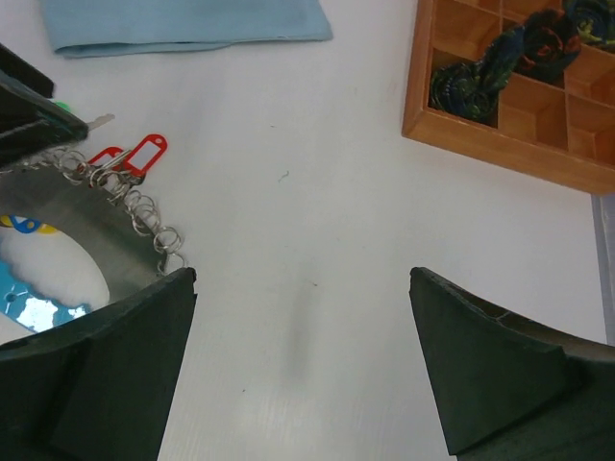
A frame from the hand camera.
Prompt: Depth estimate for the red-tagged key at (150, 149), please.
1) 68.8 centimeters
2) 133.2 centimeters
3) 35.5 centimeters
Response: 3)

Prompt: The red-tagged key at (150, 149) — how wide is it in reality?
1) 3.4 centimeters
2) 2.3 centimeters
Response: 2)

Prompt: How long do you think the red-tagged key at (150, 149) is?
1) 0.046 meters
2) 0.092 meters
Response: 1)

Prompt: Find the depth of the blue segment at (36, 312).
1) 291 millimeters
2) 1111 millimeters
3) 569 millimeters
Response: 1)

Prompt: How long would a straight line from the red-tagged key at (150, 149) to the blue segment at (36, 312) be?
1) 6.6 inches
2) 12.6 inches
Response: 1)

